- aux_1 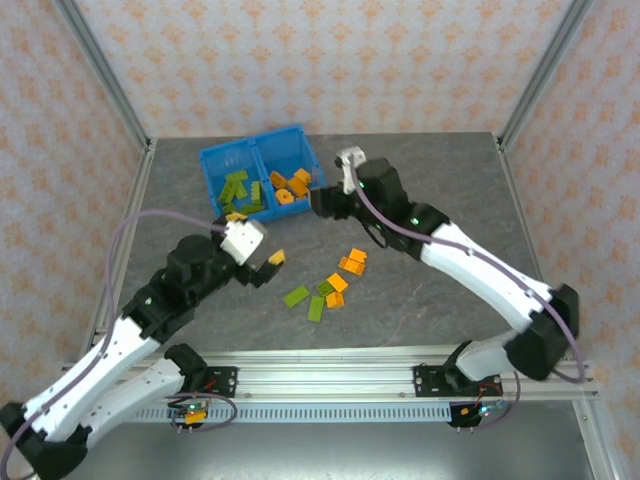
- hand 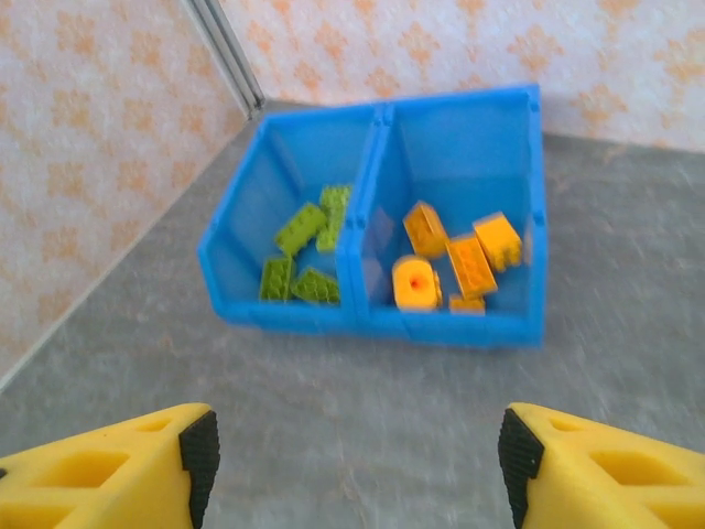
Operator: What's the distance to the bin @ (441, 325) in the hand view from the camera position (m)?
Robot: 0.358
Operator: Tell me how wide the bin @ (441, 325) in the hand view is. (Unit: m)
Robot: 0.302
